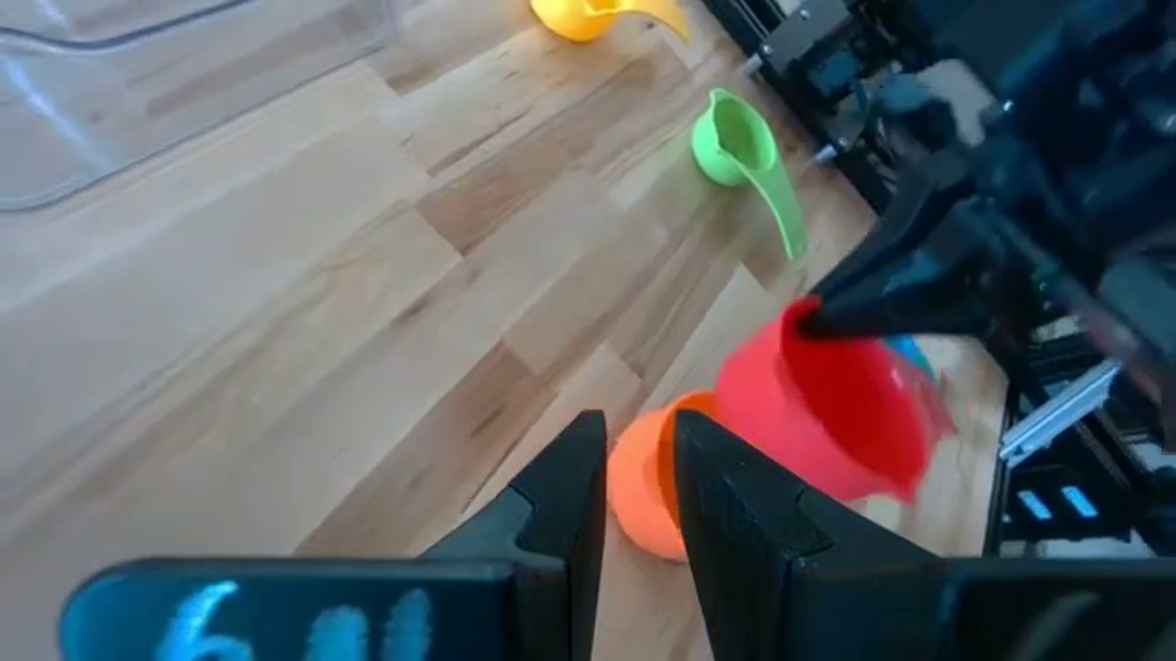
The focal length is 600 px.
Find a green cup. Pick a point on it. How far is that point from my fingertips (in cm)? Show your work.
Where the fingertips would meet: at (647, 440), depth ≈ 11.0 cm
Green cup: at (743, 151), depth ≈ 45.7 cm
Forward = object depth - fingertip depth = 45.7 - 11.0 = 34.7 cm
Right of the fingertips ≈ 10.6 cm
Down from the fingertips ≈ -16.1 cm
Total distance = √(forward² + right² + down²) = √(34.7² + 10.6² + (-16.1)²) = 39.7 cm
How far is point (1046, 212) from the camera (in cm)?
19.8
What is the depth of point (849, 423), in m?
0.228
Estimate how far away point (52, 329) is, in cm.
22.0
